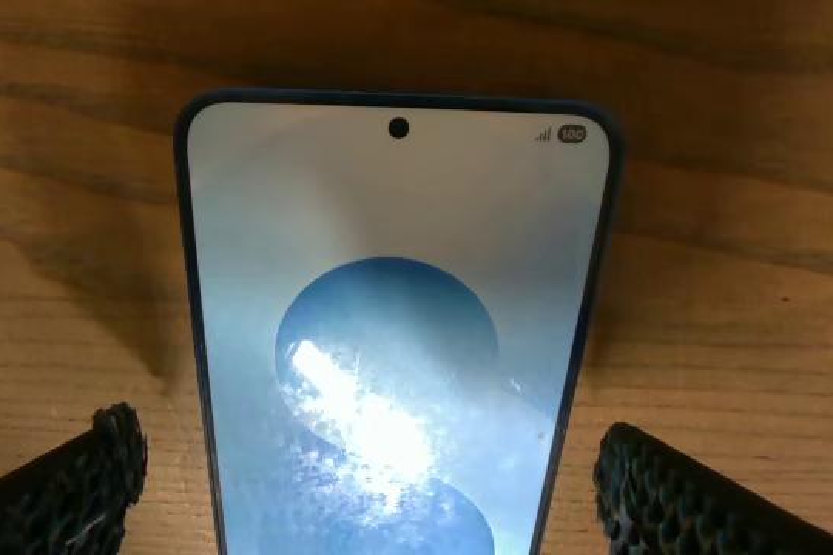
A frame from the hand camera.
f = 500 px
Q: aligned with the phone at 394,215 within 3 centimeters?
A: No
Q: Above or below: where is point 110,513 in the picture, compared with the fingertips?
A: Below
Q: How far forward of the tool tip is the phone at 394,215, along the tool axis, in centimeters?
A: 1.3 centimeters
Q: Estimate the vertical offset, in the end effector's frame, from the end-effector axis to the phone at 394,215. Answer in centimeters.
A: Up 4.3 centimeters
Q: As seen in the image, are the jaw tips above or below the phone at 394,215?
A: Below
